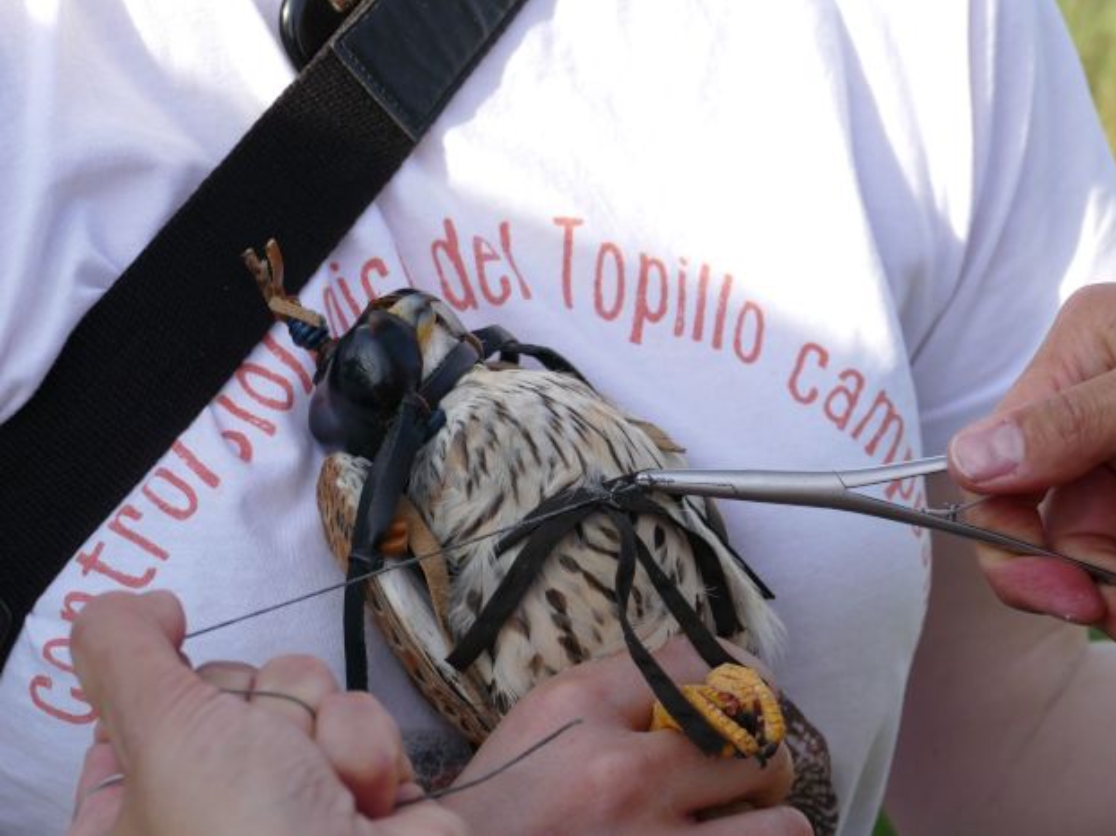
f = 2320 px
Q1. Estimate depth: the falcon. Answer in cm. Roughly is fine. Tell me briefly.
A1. Approximately 60 cm.

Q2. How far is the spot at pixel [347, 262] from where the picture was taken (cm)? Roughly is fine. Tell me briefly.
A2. The depth is 66 cm.

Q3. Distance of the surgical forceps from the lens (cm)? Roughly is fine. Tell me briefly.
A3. Maybe 61 cm.

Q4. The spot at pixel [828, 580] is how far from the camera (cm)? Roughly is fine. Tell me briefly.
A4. Roughly 68 cm from the viewpoint.

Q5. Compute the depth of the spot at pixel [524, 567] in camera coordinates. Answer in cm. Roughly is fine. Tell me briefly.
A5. The depth is 59 cm.

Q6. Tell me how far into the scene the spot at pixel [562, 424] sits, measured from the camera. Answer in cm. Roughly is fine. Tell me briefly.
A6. Depth: 62 cm.

